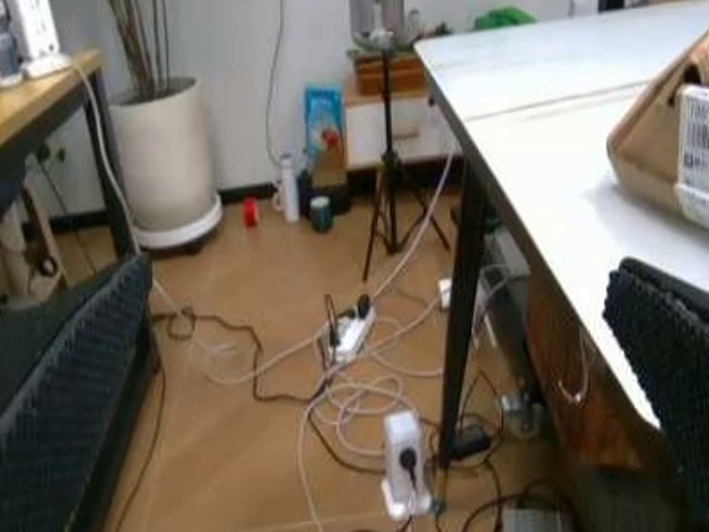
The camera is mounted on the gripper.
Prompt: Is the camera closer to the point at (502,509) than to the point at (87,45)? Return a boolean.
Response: true

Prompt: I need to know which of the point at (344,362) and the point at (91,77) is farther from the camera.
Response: point at (344,362)

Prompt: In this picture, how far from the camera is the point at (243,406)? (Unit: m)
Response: 1.62

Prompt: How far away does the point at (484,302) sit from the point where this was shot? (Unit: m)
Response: 1.73

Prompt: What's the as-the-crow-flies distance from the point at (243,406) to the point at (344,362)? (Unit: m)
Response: 0.32

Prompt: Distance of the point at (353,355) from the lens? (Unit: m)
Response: 1.76

